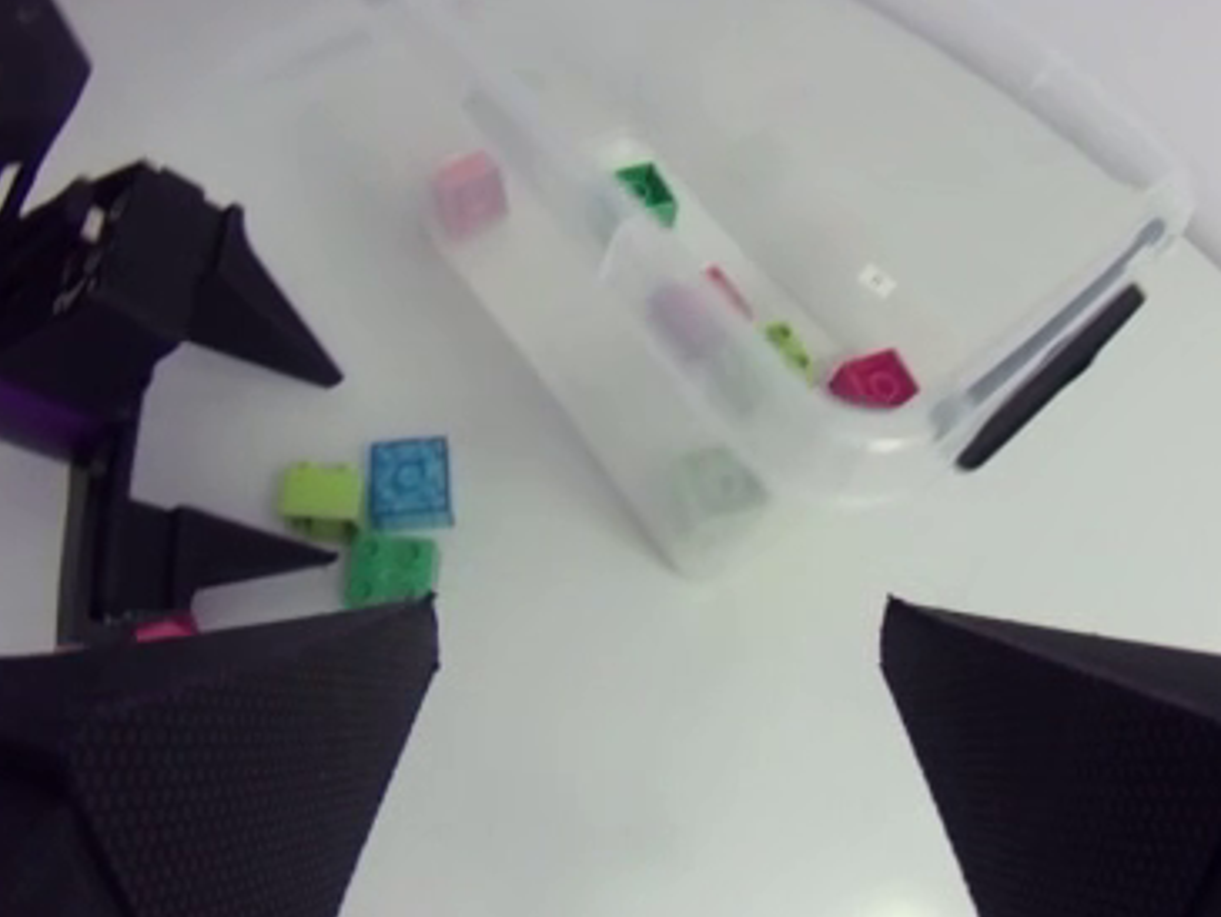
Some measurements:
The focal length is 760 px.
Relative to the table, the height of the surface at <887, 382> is 2.4 cm.
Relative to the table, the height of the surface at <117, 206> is 17.5 cm.
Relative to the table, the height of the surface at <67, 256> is 17.1 cm.
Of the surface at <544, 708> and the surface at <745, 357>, the surface at <745, 357> is higher.
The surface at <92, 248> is 17.3 cm above the table.
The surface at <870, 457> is 17.4 cm above the table.
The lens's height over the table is 28.8 cm.
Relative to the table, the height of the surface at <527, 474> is 0.0 cm.
